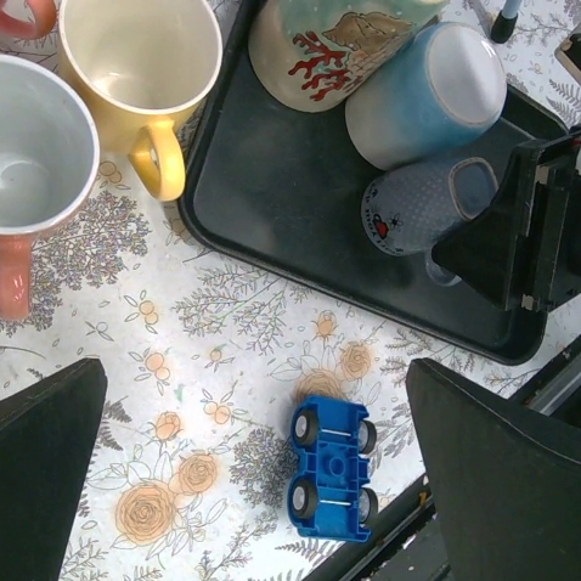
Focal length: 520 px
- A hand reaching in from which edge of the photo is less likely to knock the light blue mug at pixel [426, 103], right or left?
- left
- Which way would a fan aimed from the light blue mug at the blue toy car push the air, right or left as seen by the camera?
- left
